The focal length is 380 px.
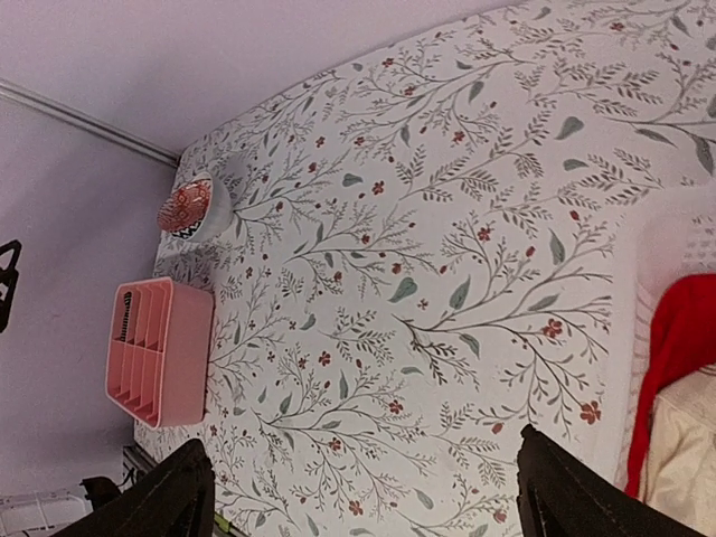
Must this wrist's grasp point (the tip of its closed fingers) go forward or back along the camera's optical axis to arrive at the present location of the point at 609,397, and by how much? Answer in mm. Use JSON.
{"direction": "forward", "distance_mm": 65}

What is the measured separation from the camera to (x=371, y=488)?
339mm

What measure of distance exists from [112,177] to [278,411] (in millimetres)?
705

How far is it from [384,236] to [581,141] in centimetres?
22.2

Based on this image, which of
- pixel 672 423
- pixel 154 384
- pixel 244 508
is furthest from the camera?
pixel 154 384

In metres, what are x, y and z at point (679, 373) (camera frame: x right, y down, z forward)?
(0.197, 0.066, 0.172)

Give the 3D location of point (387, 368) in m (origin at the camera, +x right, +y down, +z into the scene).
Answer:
(0.027, 0.100, 0.364)

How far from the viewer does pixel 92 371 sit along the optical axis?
0.703m

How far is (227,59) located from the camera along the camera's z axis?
53.8cm

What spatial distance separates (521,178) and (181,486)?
1.115 ft

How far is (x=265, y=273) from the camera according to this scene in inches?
20.28

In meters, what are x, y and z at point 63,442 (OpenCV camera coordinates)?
(-0.673, 0.400, 0.620)

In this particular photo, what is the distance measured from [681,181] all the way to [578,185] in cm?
9.4

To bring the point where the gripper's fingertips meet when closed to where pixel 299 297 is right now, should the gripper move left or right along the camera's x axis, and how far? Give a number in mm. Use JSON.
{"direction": "left", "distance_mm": 75}

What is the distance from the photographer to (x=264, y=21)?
454mm

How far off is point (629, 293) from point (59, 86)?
0.949 m

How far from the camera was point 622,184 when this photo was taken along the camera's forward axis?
263 mm

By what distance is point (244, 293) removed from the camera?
0.538m

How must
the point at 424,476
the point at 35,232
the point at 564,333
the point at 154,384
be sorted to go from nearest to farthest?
the point at 564,333, the point at 424,476, the point at 154,384, the point at 35,232

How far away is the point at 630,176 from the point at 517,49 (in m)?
0.194

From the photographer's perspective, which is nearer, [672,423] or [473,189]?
[672,423]

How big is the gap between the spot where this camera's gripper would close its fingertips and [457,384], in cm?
24.4

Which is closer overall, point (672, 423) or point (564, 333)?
point (672, 423)

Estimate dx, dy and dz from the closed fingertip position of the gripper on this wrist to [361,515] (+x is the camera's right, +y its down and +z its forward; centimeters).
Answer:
(0.1, 20.4, 24.4)

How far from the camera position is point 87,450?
0.665 m

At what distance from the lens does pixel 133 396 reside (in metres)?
0.592

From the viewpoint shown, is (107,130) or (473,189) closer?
(473,189)
